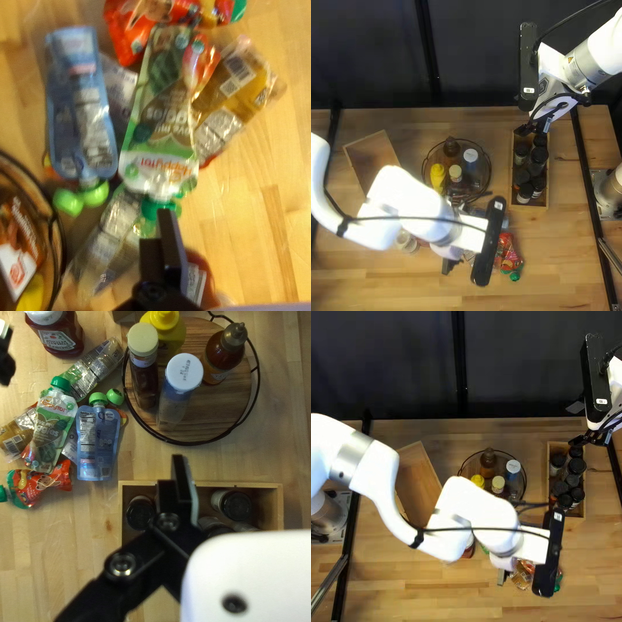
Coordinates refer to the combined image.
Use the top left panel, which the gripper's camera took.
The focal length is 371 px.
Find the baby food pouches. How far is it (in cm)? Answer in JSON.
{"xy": [83, 106], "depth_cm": 31.8}
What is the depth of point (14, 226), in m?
0.32
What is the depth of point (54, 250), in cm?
38.1
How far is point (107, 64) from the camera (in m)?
0.33
